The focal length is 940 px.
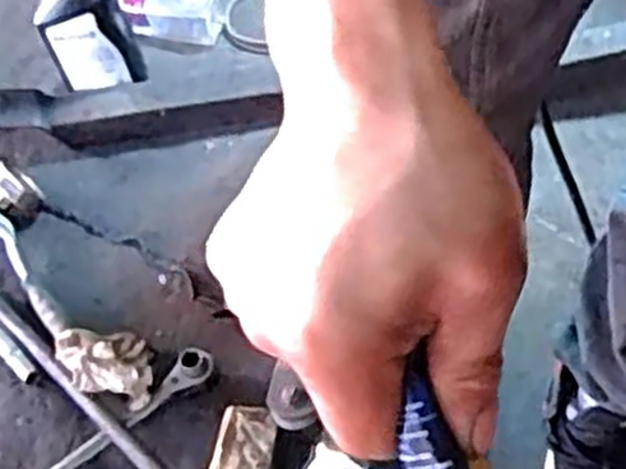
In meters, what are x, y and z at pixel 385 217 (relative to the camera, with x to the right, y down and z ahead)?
(0.019, -0.004, 0.246)

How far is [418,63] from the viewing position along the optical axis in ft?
0.838

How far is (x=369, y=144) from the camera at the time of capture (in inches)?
9.96

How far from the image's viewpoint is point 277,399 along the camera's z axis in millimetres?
955

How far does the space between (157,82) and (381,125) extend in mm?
1101

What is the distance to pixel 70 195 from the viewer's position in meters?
1.267

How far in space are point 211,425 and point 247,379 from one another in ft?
0.240

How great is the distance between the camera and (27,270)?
1.163m

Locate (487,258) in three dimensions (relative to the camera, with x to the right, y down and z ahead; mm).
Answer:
(46, 6, 247)

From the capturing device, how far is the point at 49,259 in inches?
47.06

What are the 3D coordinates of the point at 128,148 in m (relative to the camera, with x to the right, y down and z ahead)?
(-0.249, -0.114, 1.297)

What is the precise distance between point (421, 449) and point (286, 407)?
0.684 meters

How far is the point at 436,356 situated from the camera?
0.269 m

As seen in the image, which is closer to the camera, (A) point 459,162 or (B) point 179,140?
(A) point 459,162

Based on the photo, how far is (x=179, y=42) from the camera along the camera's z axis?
1.424 meters

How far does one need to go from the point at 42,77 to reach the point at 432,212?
4.266 ft

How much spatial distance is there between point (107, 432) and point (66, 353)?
0.354 ft

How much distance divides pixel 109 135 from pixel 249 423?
0.503 meters

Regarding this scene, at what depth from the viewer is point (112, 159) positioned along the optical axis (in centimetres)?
129.0
